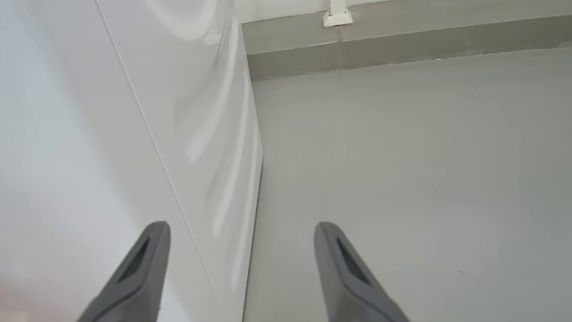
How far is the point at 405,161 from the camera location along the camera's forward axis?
654mm

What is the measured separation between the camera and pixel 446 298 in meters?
0.46

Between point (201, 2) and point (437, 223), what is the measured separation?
0.43 m

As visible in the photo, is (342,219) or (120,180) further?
(342,219)

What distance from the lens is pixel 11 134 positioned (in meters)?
0.17

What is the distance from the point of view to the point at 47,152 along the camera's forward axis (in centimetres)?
17.3

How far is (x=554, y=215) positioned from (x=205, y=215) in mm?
481

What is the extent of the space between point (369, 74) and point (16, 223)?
79.7 cm

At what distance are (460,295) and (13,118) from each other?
489 mm

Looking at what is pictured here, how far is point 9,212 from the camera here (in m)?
0.20

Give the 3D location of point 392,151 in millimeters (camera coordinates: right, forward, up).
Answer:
(185, 676, 16)

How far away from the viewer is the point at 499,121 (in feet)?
2.29

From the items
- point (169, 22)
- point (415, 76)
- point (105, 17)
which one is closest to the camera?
point (105, 17)

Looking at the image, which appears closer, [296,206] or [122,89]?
[122,89]

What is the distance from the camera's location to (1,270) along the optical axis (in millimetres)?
249

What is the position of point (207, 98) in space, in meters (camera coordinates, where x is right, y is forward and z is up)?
(-0.076, 0.351, 0.061)

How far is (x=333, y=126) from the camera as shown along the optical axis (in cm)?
75.6

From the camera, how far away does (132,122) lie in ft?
0.67

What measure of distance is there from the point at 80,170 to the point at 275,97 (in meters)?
0.71

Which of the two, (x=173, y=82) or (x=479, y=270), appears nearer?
(x=173, y=82)

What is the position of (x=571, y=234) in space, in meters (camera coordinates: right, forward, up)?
(0.363, 0.510, -0.094)

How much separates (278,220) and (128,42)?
0.43 metres

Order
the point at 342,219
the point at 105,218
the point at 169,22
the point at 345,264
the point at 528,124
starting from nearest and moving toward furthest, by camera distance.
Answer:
the point at 345,264 → the point at 105,218 → the point at 169,22 → the point at 342,219 → the point at 528,124
